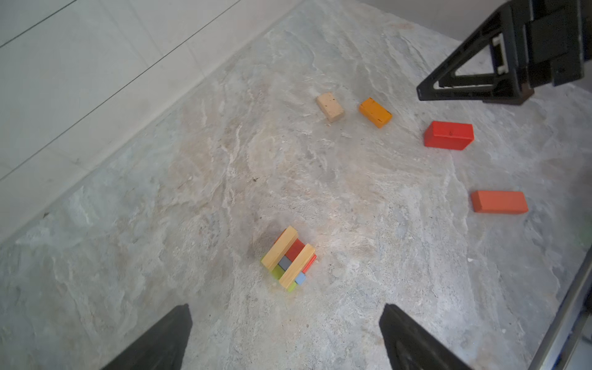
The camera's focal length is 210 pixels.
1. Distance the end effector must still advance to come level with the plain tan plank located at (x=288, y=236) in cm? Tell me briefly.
The plain tan plank located at (x=288, y=236): 16.7 cm.
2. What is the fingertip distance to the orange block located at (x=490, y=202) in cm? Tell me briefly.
About 37.5 cm from the orange block located at (x=490, y=202).
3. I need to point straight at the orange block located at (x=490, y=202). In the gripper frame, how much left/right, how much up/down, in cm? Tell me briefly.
You'd move 30.8 cm to the right and 5.6 cm down.
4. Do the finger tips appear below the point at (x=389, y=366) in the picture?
No.
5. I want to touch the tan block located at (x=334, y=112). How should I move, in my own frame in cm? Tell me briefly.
9.9 cm to the right, 4.5 cm up and 36.7 cm forward.
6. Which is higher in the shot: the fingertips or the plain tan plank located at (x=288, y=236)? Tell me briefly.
The plain tan plank located at (x=288, y=236) is higher in the shot.
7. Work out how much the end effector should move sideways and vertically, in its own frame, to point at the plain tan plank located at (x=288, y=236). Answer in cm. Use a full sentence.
The gripper should go 0.7 cm to the right and 8.4 cm down.
